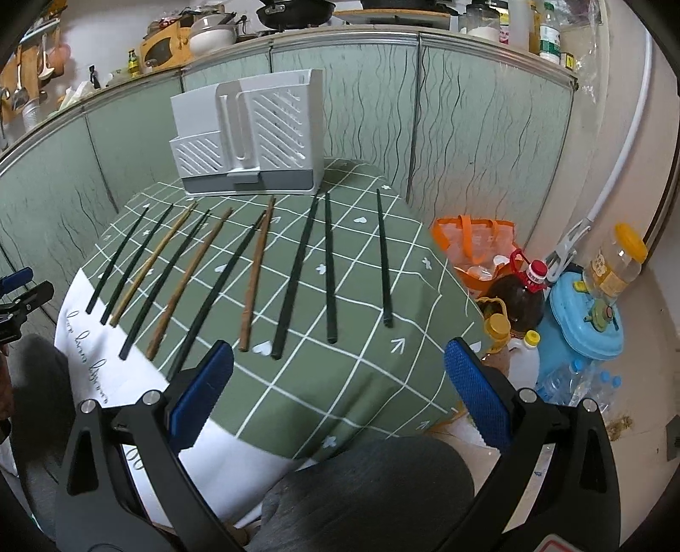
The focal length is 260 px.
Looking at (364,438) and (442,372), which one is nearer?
(364,438)

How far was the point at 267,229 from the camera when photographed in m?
0.31

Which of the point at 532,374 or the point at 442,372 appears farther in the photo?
the point at 532,374

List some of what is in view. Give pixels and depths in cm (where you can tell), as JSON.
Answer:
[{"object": "blue container", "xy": [582, 323]}, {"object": "yellow-lidded jar", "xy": [616, 263]}, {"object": "orange bag", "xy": [476, 242], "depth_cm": 63.0}, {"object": "dark oil bottle", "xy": [519, 297], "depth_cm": 46.0}]

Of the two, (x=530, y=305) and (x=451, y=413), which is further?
(x=530, y=305)

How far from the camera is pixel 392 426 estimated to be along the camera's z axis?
214mm

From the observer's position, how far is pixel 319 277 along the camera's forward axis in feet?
0.84

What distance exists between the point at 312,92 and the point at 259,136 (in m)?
0.09

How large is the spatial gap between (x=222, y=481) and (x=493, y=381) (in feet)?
0.65

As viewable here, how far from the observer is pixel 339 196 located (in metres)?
0.37

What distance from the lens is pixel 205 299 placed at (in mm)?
237

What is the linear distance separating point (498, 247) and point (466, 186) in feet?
0.66

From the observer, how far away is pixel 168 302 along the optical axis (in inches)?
9.17

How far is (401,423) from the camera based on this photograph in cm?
21.5

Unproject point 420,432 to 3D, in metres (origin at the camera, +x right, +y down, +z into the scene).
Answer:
(0.090, 0.174, 0.234)

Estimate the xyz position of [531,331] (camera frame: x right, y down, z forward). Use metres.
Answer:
(0.405, 0.125, 0.427)

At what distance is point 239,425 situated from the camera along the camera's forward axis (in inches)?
6.13

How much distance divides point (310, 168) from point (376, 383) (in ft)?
0.94
